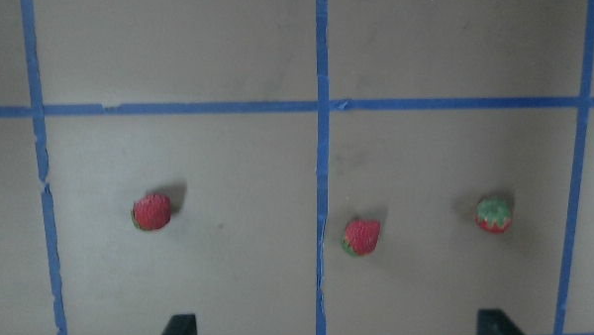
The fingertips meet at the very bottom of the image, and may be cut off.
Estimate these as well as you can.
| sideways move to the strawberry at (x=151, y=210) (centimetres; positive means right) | -13.8 |
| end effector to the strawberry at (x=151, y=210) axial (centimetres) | 22.2 |
